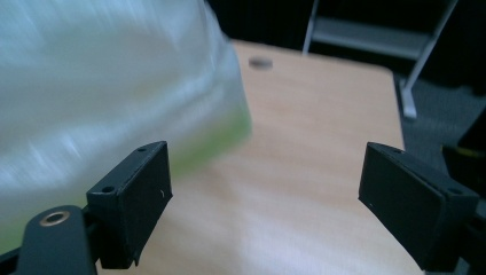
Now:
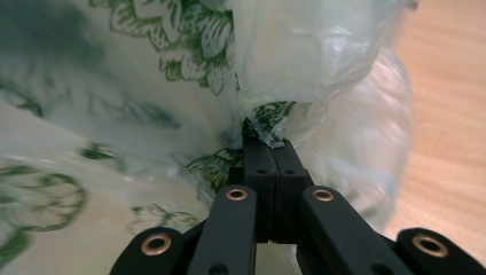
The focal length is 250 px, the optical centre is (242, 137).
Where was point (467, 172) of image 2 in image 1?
[281, 164]
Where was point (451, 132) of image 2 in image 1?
[276, 143]
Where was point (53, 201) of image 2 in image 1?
out of view
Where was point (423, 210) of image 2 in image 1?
[253, 189]
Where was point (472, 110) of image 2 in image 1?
[291, 129]
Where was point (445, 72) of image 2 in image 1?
[280, 107]
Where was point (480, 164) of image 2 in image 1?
[289, 159]
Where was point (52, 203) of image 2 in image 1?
out of view
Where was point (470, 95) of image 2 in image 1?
[292, 120]
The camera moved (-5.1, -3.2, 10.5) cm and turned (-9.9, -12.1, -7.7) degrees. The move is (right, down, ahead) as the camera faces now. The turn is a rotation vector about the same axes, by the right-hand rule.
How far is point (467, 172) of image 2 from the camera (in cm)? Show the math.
Same point in image 1: (281, 164)
Lens distortion: small
Without the rotation = (281, 164) rotated by (9.9, 12.1, 7.7) degrees = (336, 130)
Shift in x = 336 - 467 = -131 px
Pixels from centre = 336 - 242 = 94 px
Depth = (focal length * move right - pixels from centre * move ahead) / shift = (250 * (-5.1) - 94 * 10.5) / (-131) = (-1275 - 987) / (-131) = -2262 / (-131) = 17.3 cm
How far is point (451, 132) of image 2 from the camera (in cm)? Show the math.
Same point in image 1: (276, 143)
Lens distortion: small
Without the rotation = (276, 143) rotated by (9.9, 12.1, 7.7) degrees = (335, 107)
Shift in x = 335 - 451 = -116 px
Pixels from centre = 335 - 242 = 93 px
Depth = (focal length * move right - pixels from centre * move ahead) / shift = (250 * (-5.1) - 93 * 10.5) / (-116) = (-1275 - 976.5) / (-116) = -2251.5 / (-116) = 19.4 cm
